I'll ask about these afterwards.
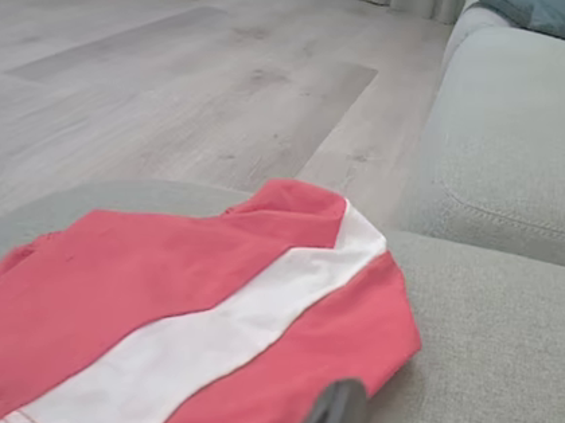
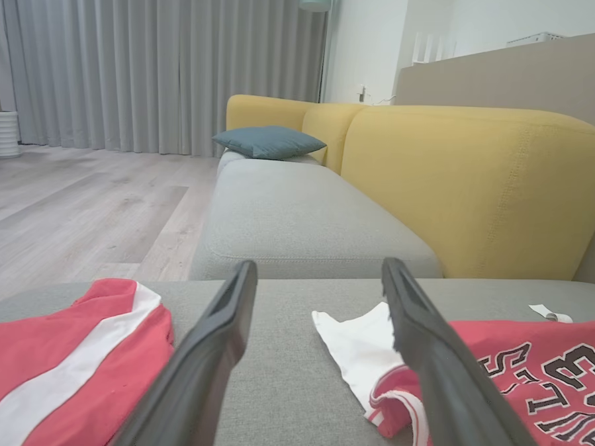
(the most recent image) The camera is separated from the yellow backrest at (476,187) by seventy centimetres.
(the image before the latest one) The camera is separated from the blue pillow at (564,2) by one hundred fifty-six centimetres.
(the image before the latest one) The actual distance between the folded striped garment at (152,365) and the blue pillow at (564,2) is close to one hundred fifty-nine centimetres.
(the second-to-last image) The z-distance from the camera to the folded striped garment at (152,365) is twenty-six centimetres.
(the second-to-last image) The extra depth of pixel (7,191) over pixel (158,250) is ninety-three centimetres.
